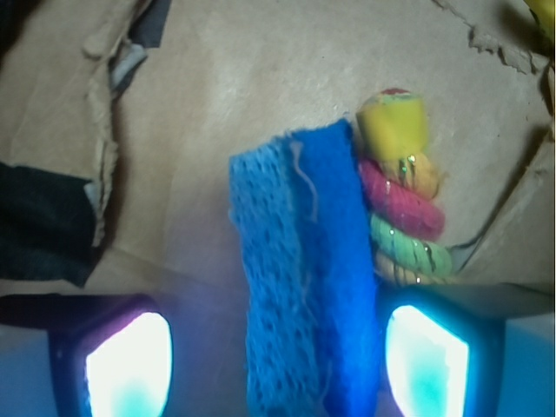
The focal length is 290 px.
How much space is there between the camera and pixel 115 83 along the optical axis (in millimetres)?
64

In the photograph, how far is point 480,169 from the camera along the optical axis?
0.073 m

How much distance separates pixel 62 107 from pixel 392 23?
83 millimetres

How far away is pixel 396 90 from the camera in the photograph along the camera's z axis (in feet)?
0.227

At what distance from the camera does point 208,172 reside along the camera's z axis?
2.73 inches

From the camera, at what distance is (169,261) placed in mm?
71

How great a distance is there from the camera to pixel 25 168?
6.3 centimetres

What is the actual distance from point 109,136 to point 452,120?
0.277ft

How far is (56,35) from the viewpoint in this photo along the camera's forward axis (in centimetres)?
6.3

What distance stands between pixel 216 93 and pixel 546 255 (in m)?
0.103

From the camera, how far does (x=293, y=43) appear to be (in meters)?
0.068

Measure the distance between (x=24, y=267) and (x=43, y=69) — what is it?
47 mm

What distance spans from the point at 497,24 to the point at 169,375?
0.129 m

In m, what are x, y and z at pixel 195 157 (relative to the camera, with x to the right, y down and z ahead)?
(-0.016, -0.013, 0.069)

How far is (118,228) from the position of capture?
0.227 feet

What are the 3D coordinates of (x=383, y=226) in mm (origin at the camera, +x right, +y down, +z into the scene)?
(29, 3, 68)

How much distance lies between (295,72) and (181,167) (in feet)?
0.118

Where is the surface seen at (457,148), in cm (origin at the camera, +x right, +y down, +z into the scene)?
(5.1, -1.7, 7.3)
